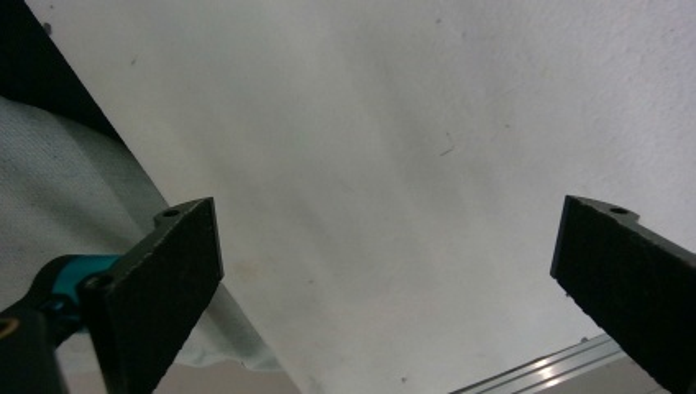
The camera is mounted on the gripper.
Find the real distance, not the image one, between the spot at pixel (x=476, y=278) and the spot at pixel (x=614, y=160). I need it in centimetres. Leave out the unit.
Answer: 7.3
I need to know: is the spot at pixel (x=657, y=199) over 10cm from the camera?
Answer: Yes
Need depth of the spot at pixel (x=365, y=30) from the camera. I need it in centimetres. Leave out the unit.
Answer: 12.4
Can you tell how far the spot at pixel (x=462, y=293) is from the camera (centimetres)? Leave out the unit.
Answer: 15.9
Estimate how far from the lens the spot at pixel (x=476, y=278) is. I need it in centimetres. Leave out the unit.
Answer: 15.7
How much distance separates the camera from the spot at pixel (x=614, y=160) (centimetres)? Leave out the unit.
Answer: 14.3
Find the distance between the spot at pixel (x=522, y=96) and the camera. I need it in centimetres. Leave out the unit.
Answer: 13.5
Find the distance between the spot at pixel (x=315, y=117) and the camera. I need it in centimetres. Leave out the unit.
Answer: 13.1
